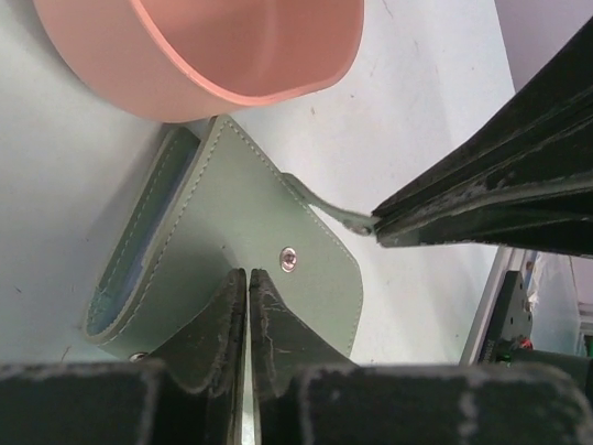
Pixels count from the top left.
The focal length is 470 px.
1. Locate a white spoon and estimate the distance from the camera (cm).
I don't see the white spoon anywhere in the frame.
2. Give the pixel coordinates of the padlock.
This photo doesn't show any padlock.
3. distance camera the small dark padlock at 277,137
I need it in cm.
The camera can't see the small dark padlock from here.
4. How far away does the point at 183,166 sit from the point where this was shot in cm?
Its depth is about 15 cm.
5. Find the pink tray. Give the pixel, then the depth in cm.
147,61, 10 cm
